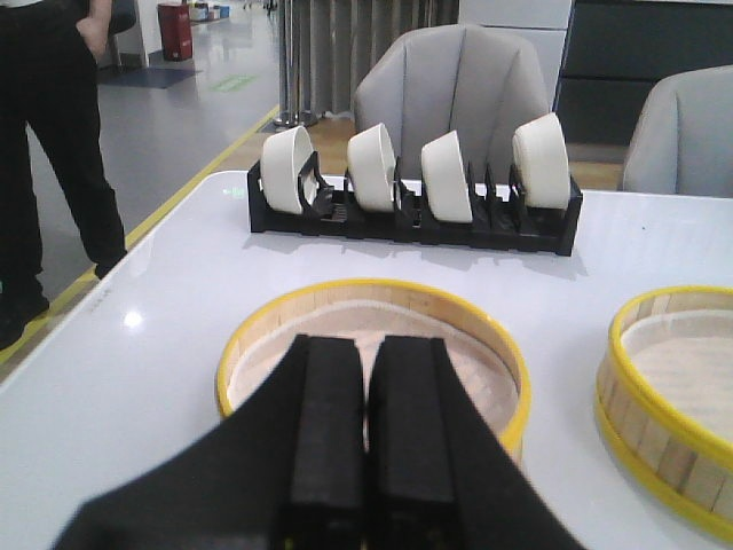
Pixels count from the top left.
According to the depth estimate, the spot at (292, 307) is 48 cm from the camera.
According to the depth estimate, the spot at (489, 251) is 70 cm from the camera.
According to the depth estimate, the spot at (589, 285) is 63 cm from the camera.
